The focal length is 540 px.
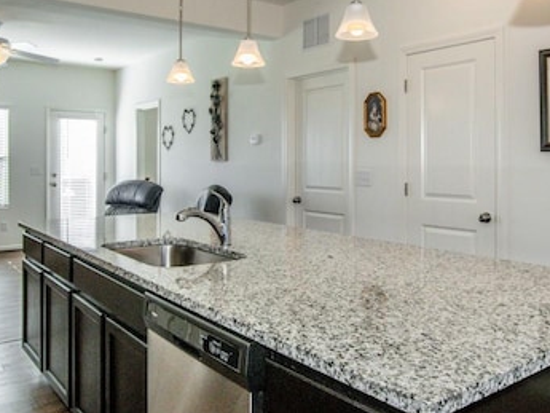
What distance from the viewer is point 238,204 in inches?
220

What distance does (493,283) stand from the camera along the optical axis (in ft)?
5.26

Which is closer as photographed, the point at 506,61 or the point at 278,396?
the point at 278,396

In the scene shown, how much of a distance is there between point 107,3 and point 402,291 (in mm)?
3489

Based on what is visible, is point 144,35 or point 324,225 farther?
point 144,35

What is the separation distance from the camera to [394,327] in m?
1.18

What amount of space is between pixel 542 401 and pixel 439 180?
2646 millimetres

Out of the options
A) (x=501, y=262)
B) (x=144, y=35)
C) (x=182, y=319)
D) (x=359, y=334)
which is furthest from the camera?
(x=144, y=35)

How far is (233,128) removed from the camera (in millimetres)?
5683

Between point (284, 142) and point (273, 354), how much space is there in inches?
152

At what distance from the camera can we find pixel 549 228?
10.0 ft

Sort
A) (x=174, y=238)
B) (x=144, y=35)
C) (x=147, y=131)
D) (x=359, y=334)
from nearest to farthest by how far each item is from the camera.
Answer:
(x=359, y=334)
(x=174, y=238)
(x=144, y=35)
(x=147, y=131)

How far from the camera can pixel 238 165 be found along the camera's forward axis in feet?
18.5

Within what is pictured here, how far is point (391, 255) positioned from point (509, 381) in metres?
1.14

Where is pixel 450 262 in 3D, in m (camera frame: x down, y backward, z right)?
(0.20, -1.93, 0.63)

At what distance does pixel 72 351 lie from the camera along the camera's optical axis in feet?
8.18

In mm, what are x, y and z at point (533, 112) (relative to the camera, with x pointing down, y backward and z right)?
(-552, -3099, 1513)

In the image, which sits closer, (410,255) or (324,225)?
(410,255)

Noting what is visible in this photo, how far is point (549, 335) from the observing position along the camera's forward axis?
112cm

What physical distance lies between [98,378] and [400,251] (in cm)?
133

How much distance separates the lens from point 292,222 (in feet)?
16.1

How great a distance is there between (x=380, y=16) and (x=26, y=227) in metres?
2.83

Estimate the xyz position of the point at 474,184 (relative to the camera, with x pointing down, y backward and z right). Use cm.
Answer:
(-15, -343, 128)
